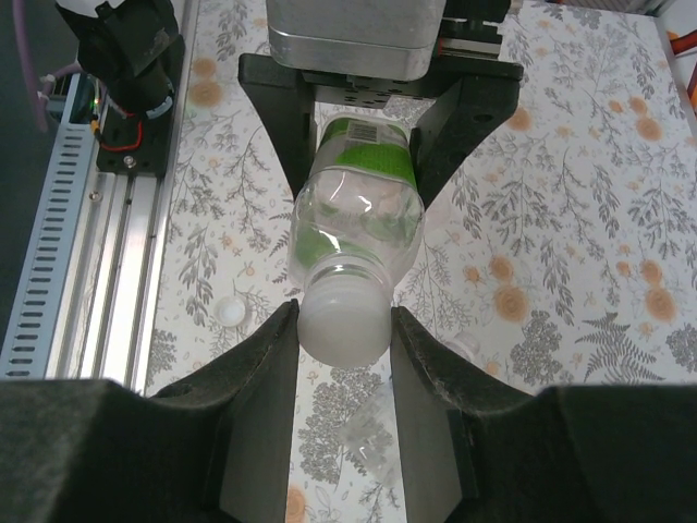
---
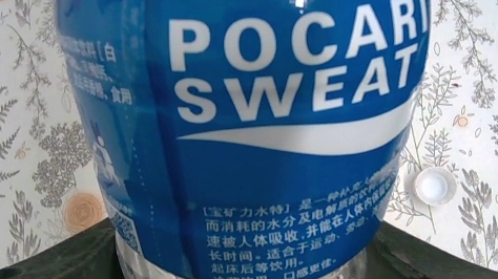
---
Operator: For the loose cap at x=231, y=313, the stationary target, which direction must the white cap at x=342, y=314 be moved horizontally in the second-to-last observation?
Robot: left
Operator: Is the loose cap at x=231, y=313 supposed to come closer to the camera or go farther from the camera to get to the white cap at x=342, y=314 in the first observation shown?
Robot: closer
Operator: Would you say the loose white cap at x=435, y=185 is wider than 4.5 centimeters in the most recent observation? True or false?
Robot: false
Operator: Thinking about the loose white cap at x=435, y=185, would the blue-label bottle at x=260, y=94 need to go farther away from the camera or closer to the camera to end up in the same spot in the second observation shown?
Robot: farther
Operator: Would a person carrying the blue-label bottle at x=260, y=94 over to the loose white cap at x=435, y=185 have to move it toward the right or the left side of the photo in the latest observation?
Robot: right
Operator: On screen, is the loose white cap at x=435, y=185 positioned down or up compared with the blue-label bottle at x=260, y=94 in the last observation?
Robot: down
